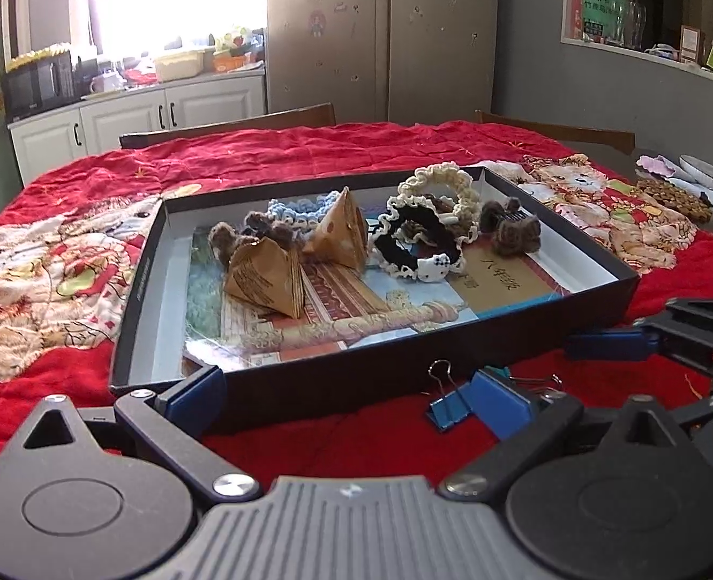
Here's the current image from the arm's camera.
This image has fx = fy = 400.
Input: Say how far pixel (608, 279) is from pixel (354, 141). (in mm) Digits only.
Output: 437
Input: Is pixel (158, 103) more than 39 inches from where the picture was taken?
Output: yes
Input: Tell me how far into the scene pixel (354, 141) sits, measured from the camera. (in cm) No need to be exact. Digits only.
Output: 58
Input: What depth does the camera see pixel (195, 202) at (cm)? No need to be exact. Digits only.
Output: 32
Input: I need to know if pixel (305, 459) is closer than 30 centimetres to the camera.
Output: yes
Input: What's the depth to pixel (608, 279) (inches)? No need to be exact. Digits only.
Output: 10
